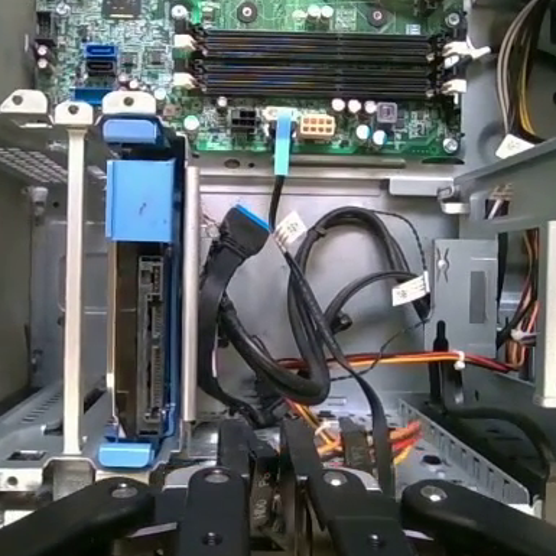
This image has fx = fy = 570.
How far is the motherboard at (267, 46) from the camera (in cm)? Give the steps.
Physical size ≈ 22.9 cm
Edge pixels: (33, 46), (442, 46)
Size in pixels = 442 − 33 = 409 px
Depth = focal length × physical size / size in pixels = 570 × 22.9 / 409 = 31.9 cm
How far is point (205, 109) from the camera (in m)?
0.325
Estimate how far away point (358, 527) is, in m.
0.096
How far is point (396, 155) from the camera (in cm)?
33.1
